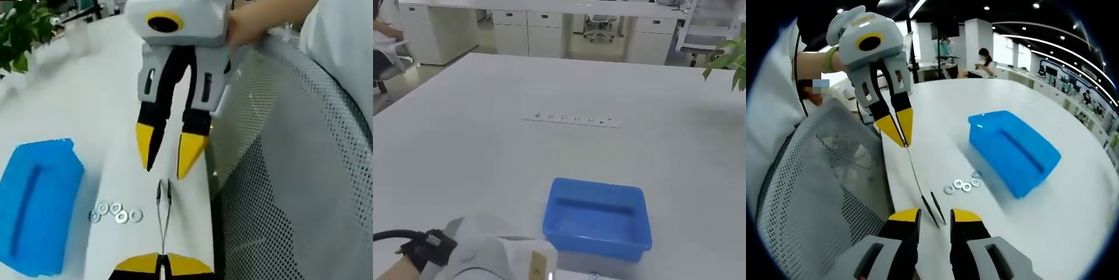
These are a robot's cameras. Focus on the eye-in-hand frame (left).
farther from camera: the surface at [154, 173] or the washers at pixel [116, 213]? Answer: The surface at [154, 173]
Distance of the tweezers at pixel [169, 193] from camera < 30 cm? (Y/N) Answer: Y
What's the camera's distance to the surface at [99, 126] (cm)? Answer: 28.2 cm
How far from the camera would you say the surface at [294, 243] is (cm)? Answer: 14.1 cm
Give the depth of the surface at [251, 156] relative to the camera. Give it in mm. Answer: 242 mm
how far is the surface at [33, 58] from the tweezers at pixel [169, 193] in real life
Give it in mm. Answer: 684 mm
